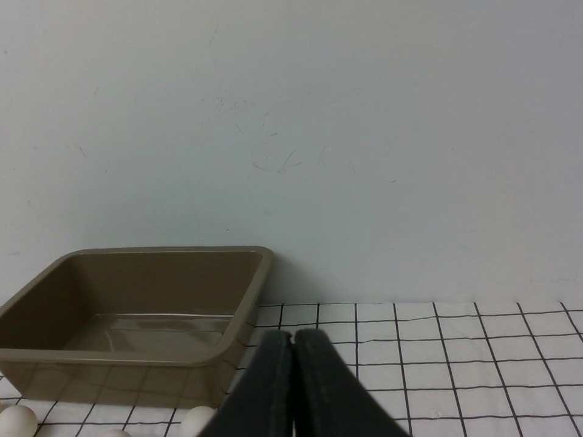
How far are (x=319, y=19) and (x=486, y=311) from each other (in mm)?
392

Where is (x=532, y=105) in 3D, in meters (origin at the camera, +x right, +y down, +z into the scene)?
(0.250, -0.118, 0.585)

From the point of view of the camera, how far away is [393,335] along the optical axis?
65.1cm

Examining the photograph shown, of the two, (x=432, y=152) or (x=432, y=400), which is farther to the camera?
(x=432, y=152)

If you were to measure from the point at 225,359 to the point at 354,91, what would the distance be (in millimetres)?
318

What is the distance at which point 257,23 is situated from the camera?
59.1 centimetres

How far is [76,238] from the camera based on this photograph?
0.754 metres

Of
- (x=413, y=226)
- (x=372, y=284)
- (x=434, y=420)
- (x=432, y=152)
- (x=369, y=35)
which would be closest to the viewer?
(x=434, y=420)

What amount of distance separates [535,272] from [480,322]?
0.089 meters

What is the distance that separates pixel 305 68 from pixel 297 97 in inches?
1.31

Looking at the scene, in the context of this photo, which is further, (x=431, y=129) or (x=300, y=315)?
(x=300, y=315)

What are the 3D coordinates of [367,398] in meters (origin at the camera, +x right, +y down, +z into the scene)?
(0.012, 0.028, 0.087)

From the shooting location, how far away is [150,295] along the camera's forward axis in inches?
29.51

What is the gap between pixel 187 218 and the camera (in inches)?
28.04

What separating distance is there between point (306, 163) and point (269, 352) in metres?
0.559

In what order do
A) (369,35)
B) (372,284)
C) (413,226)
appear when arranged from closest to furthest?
(369,35) < (413,226) < (372,284)

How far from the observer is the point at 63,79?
2.144ft

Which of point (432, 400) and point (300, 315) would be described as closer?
point (432, 400)

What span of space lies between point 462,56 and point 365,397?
0.550 meters

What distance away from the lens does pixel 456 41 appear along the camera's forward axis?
0.570 m

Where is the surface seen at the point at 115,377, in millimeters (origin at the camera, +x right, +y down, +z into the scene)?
(-184, 166, 567)

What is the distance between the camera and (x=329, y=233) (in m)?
0.687

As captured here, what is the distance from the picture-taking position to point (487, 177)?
625 millimetres
